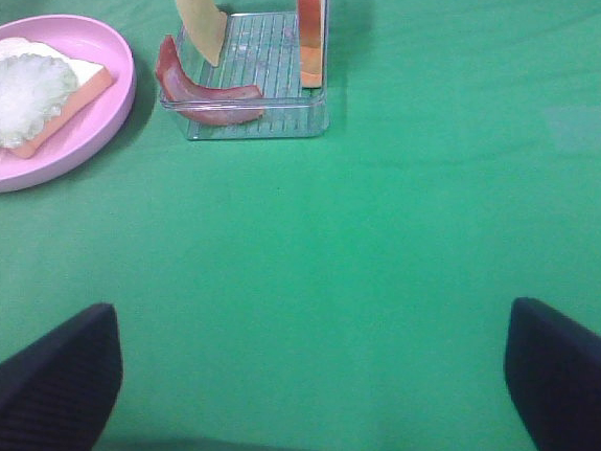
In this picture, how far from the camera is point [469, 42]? about 471 millimetres
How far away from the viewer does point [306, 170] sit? about 414 millimetres
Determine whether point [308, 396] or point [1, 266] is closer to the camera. point [308, 396]
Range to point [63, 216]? about 416 millimetres
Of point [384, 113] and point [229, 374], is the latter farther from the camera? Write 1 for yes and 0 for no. 0
